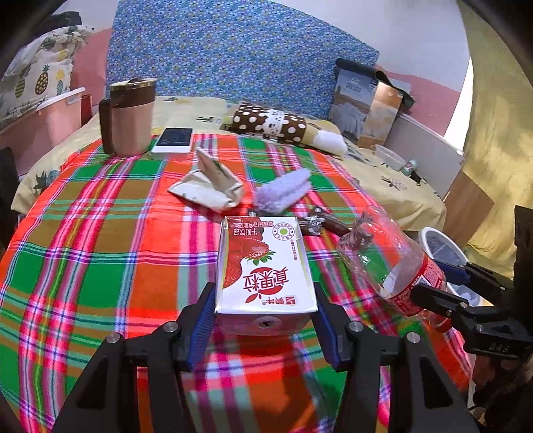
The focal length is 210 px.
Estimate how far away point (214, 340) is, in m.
0.130
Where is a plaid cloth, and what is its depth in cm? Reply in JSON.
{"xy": [99, 253], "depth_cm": 14.8}
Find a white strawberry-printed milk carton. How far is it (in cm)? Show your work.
Location: (264, 266)
Edge pixels: (217, 275), (310, 275)
Size in the image = 310 − 217 = 93 px
True size ≈ 5.0 cm
Distance from the camera = focal length × true size / size in the image = 210 × 5.0 / 93 = 11.3 cm
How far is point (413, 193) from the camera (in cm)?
80.4
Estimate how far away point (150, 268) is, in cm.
15.6
